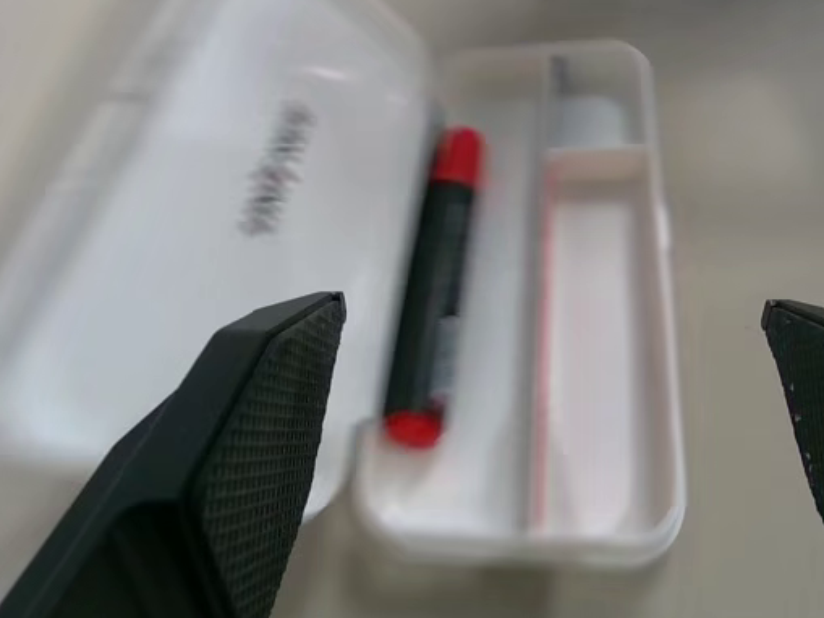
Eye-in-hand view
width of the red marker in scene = 17 millimeters
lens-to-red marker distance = 193 millimeters
